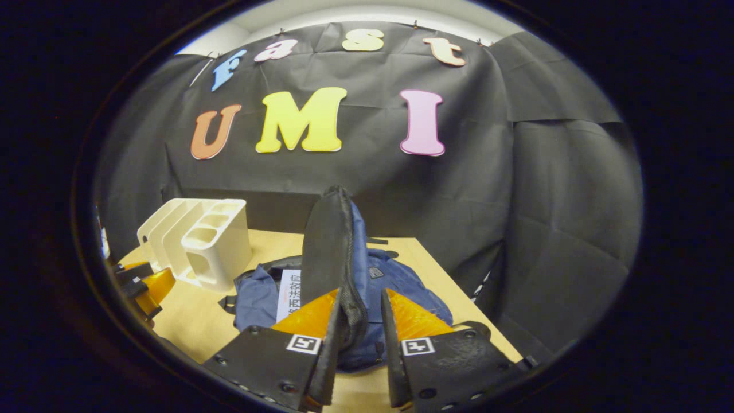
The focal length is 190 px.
the spot at (435,100) distance to camera ... 51.9 cm
the spot at (210,209) distance to camera ... 39.1 cm
the spot at (398,123) distance to camera ... 56.7 cm
the spot at (243,262) distance to camera ... 43.7 cm
the spot at (443,261) distance to camera ... 74.9 cm
the spot at (311,158) distance to camera ... 62.2 cm
the spot at (311,158) → the spot at (398,123) length ... 34.3 cm
